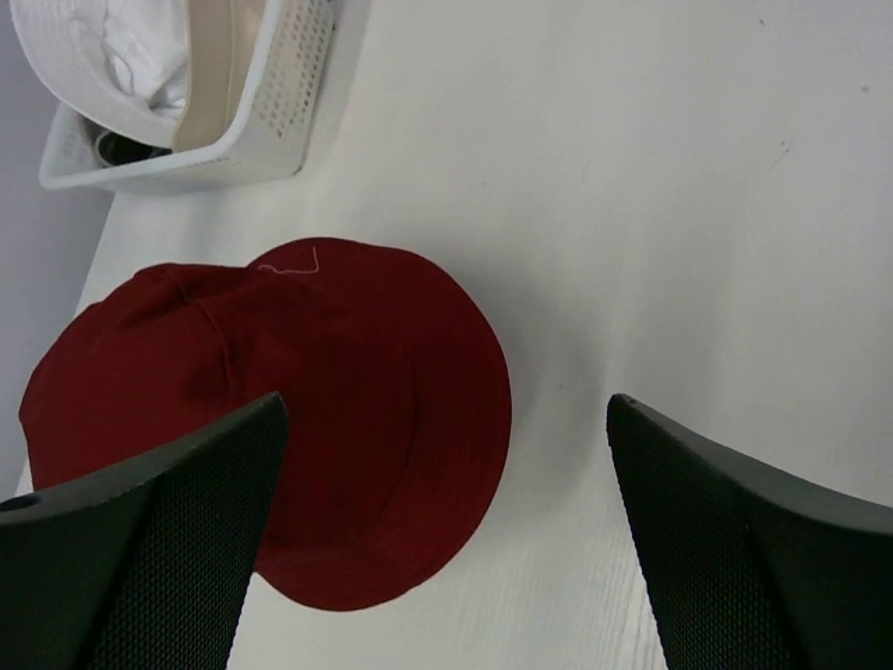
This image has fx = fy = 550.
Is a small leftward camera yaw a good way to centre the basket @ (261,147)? yes
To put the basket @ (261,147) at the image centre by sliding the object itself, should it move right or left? right
